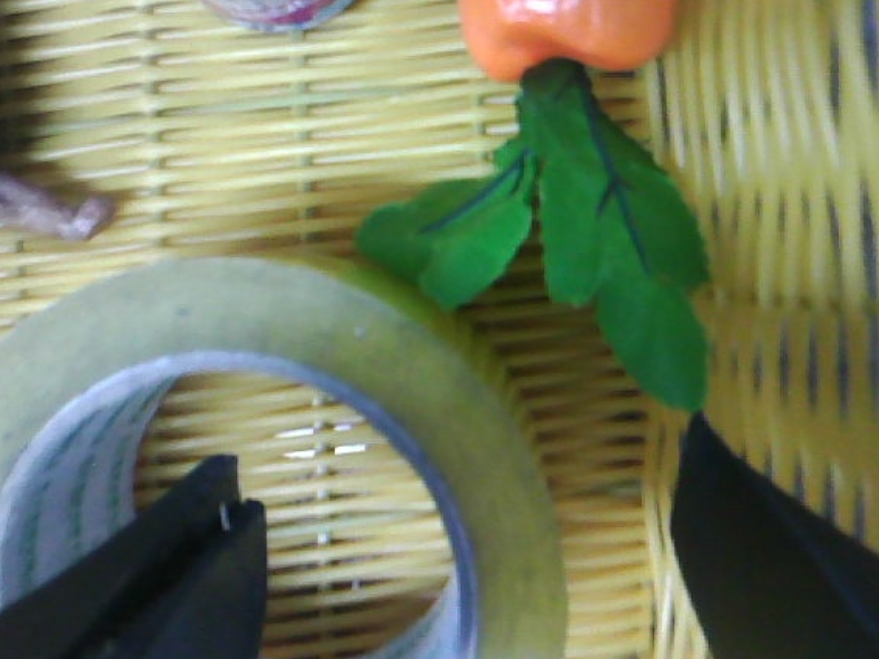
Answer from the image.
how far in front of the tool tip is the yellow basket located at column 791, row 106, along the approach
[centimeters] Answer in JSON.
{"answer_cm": 3.2}
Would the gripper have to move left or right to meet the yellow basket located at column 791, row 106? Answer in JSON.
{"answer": "right"}
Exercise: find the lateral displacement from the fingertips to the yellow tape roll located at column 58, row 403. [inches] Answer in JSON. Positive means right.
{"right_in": -2.6}
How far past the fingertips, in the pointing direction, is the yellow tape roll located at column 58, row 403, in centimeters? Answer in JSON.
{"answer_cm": 1.2}
